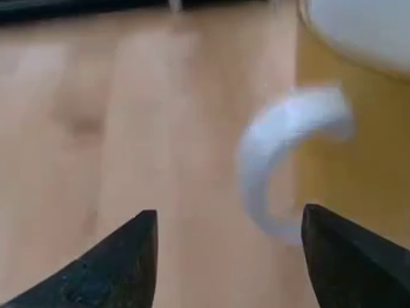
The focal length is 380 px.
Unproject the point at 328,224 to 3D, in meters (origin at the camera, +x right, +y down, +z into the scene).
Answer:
(0.029, 0.017, 0.091)

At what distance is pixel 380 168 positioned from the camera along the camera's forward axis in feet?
0.42

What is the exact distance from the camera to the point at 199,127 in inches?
10.57

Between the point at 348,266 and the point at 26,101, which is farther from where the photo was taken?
the point at 26,101

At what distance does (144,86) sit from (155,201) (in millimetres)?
123

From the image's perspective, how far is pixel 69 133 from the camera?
0.899 ft

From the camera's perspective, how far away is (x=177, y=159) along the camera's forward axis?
0.25 m

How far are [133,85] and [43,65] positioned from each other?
0.329 feet

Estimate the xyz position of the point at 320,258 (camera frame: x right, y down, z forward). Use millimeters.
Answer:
(28, 25, 92)

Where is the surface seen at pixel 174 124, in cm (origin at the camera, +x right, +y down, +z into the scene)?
(-2.2, -2.0, 27.2)

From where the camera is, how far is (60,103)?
30.3 centimetres

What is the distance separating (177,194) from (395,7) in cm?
14.3

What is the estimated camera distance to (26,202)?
22.8 centimetres

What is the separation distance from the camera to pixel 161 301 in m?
0.18

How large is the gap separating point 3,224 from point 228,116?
163mm

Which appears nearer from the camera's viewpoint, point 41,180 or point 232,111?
point 41,180

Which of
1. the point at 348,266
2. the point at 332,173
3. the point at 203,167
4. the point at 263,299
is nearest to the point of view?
the point at 348,266

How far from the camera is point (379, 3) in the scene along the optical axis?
0.492ft

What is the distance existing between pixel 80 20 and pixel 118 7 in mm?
43

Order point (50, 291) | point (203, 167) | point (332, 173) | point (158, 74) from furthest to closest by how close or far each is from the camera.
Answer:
point (158, 74) > point (203, 167) > point (332, 173) > point (50, 291)

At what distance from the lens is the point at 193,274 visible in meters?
0.19

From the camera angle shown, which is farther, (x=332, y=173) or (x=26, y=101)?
(x=26, y=101)
